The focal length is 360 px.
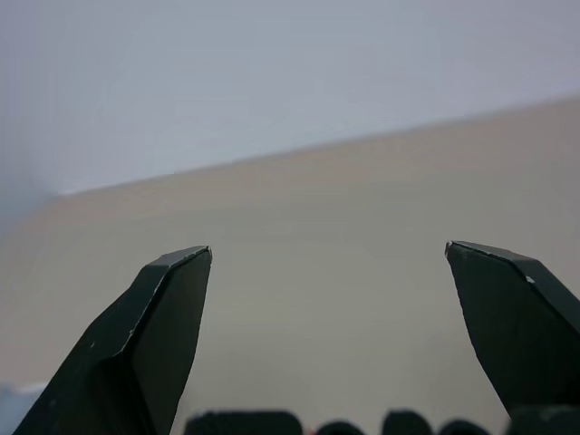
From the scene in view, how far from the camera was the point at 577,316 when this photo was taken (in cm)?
6.3

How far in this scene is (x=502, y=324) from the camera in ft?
0.255

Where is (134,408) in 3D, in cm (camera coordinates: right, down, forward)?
(-2.6, 3.3, 6.2)

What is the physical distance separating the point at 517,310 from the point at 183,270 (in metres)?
0.072

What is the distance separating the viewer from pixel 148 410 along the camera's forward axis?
6.3 cm

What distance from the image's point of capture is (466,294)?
9.3cm

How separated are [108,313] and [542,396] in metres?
0.083

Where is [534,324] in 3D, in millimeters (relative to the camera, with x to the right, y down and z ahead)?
(48, 21, 69)

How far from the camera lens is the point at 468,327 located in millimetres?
91

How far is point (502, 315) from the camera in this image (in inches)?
3.06

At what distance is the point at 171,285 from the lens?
7.4 centimetres

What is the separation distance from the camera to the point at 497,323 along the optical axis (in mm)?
79

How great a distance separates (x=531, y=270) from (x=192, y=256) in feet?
0.252

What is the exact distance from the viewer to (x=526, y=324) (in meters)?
0.070

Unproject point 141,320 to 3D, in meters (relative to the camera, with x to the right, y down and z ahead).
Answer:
(-0.026, 0.018, 0.063)
